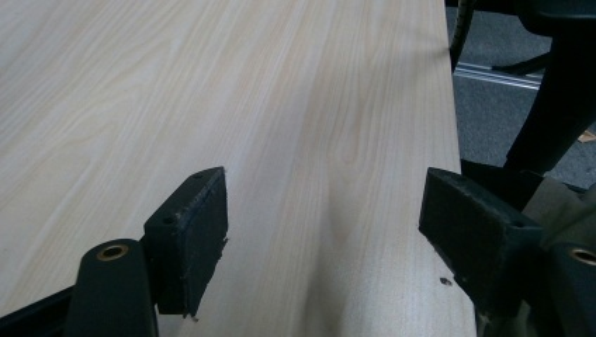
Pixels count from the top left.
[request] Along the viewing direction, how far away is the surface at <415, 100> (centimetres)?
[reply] Looks like 22.6 cm.
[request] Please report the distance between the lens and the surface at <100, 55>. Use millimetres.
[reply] Approximately 246 mm.
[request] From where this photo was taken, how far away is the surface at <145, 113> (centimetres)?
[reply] Looks like 21.3 cm.
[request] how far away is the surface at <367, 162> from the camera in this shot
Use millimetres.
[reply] Depth: 193 mm.
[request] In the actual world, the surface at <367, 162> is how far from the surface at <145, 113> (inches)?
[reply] Roughly 6.2 in in a straight line.
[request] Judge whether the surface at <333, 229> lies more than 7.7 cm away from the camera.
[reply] yes
